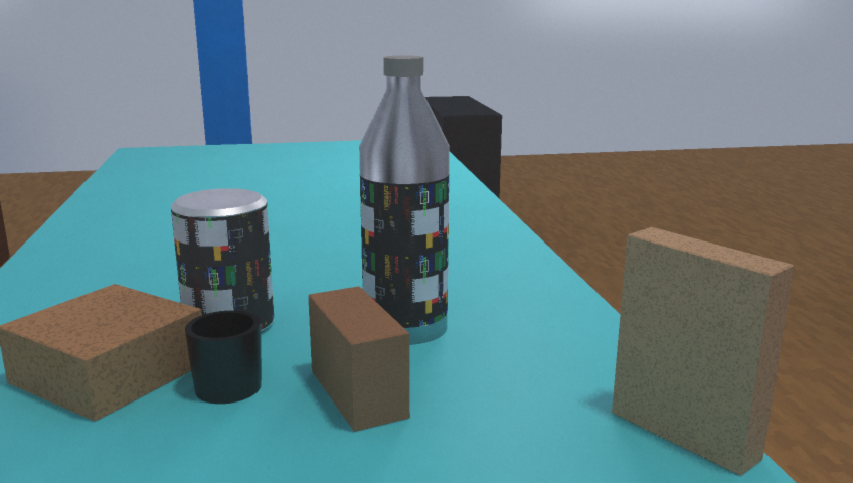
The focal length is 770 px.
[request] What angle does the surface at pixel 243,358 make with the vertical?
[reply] around 2 degrees
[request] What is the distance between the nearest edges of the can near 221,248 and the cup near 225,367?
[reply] around 4.7 cm
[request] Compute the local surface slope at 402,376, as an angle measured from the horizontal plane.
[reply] around 90 degrees
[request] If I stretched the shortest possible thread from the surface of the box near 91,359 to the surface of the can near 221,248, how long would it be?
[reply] around 2.3 cm
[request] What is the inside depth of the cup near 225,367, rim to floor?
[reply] around 4.4 cm
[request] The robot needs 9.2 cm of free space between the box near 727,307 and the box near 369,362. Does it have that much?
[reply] yes
